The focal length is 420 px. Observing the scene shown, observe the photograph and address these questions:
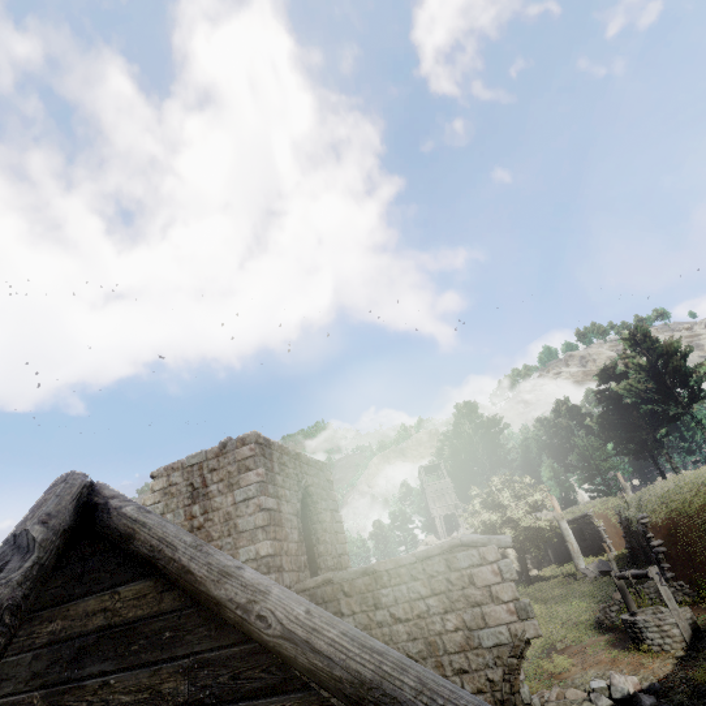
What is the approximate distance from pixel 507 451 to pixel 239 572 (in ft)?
173

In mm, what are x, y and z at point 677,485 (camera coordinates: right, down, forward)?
(13832, 5796, 18301)

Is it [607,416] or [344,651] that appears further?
[607,416]

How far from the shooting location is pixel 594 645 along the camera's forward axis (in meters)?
14.8

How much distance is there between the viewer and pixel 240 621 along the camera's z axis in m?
3.10

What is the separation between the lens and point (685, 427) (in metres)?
44.6

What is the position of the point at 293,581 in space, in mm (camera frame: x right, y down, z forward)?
(-1755, 6735, 11770)

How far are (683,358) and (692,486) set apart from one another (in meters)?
21.8

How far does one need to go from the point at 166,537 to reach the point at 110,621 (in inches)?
41.5

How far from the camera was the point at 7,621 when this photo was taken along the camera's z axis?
2618mm

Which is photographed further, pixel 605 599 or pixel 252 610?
pixel 605 599

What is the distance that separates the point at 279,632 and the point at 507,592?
8.96 meters

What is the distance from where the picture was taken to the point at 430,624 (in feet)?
33.5

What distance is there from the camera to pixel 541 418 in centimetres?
6943

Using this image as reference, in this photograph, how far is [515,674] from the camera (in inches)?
365

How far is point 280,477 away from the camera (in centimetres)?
1349

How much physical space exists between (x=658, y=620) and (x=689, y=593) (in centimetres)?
368

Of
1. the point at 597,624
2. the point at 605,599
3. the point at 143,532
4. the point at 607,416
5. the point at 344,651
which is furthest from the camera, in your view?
the point at 607,416

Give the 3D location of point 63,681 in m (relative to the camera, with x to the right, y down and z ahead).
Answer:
(-2.79, 3.19, 3.73)

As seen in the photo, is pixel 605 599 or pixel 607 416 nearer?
pixel 605 599

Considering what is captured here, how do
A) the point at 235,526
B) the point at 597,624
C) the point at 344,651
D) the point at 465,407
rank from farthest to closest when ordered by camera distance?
the point at 465,407 → the point at 597,624 → the point at 235,526 → the point at 344,651

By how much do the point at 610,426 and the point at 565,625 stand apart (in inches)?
1039

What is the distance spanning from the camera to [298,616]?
297cm
